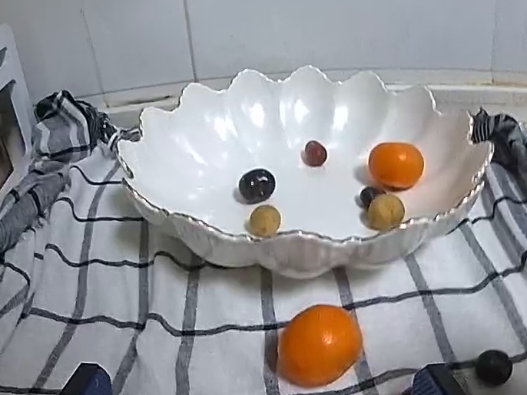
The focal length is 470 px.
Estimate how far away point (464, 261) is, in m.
0.317
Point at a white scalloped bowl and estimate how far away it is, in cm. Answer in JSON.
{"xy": [191, 153], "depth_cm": 40.8}
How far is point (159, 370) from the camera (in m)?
0.263
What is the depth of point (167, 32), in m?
0.446
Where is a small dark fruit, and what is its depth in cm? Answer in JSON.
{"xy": [256, 185], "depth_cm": 36.6}
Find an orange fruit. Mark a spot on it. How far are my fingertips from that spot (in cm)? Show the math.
Where the fingertips would meet: at (260, 366), depth ≈ 13.1 cm
Orange fruit: at (319, 344), depth ≈ 23.1 cm
Forward = object depth − fingertip depth = 23.1 − 13.1 = 10.0 cm
Right of the fingertips ≈ 3.0 cm
Down from the fingertips ≈ 1.6 cm
Distance = √(forward² + right² + down²) = √(10.0² + 3.0² + 1.6²) = 10.6 cm
